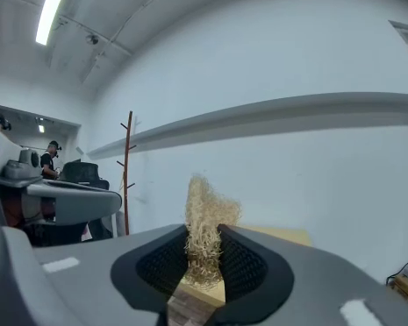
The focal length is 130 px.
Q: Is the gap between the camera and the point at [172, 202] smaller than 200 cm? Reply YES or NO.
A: YES
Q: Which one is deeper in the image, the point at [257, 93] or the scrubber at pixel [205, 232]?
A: point at [257, 93]
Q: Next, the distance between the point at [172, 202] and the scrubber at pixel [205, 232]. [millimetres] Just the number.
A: 1105
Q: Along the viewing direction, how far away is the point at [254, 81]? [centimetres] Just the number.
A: 68.0
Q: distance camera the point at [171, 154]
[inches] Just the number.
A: 45.6
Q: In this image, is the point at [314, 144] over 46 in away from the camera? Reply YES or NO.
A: NO
